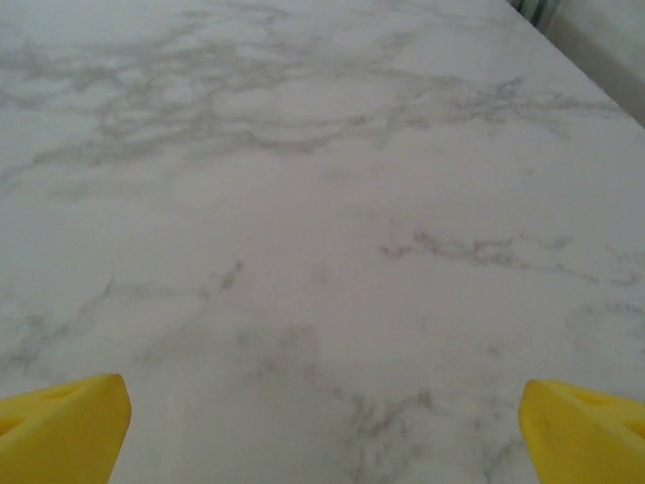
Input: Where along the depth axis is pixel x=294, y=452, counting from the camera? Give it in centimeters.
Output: Approximately 12.8 centimeters
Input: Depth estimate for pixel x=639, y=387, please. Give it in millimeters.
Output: Approximately 148 millimeters
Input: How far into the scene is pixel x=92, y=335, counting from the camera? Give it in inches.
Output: Approximately 5.9 inches
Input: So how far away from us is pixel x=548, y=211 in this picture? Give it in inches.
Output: Approximately 8.2 inches
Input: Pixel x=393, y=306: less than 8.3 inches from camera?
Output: Yep
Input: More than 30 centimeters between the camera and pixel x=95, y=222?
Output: Nope
